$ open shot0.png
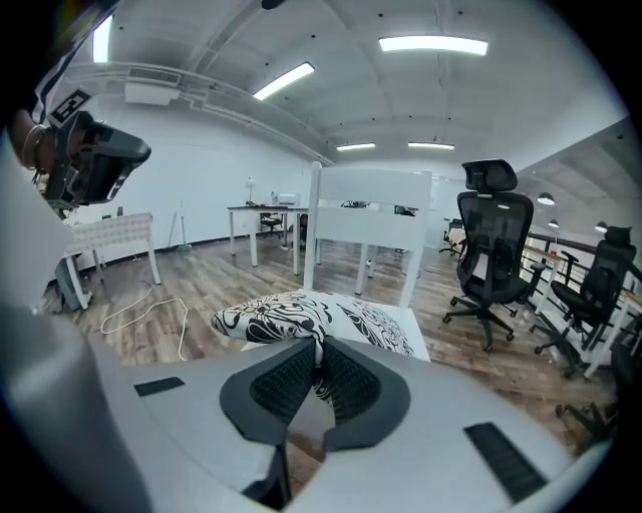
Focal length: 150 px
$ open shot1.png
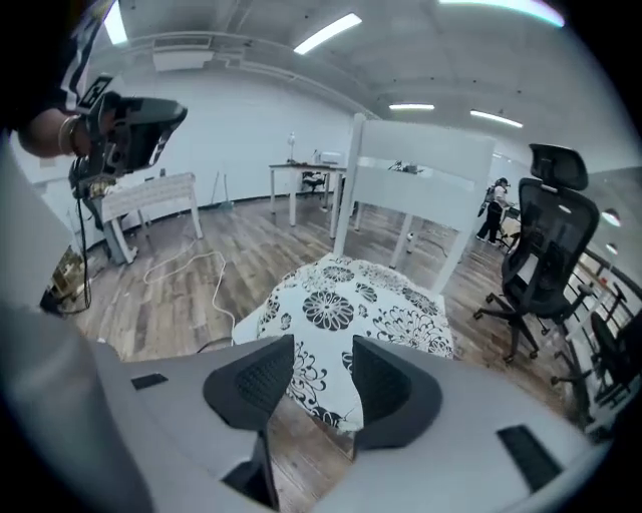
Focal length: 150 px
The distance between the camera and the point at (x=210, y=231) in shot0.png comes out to 2.99 metres.
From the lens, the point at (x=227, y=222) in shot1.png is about 2.01 metres away.
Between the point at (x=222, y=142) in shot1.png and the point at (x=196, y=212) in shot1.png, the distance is 2.18 metres.
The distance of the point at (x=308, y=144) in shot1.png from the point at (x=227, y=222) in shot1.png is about 3.09 metres.
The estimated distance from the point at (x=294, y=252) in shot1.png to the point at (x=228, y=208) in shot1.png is 2.28 metres.
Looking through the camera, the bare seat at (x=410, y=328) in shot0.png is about 0.35 metres away.
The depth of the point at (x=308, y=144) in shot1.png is 3.43 metres.
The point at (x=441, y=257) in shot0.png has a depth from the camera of 3.19 metres.
